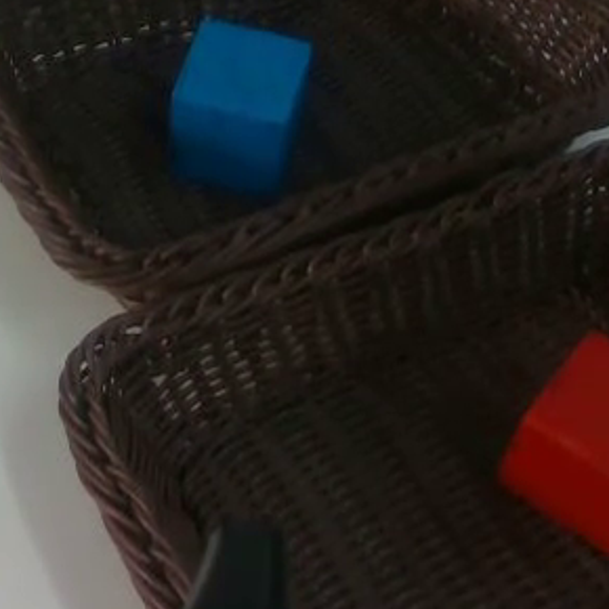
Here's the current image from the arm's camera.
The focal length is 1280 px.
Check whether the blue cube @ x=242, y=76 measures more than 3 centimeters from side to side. Yes.
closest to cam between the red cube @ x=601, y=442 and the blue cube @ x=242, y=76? The red cube.
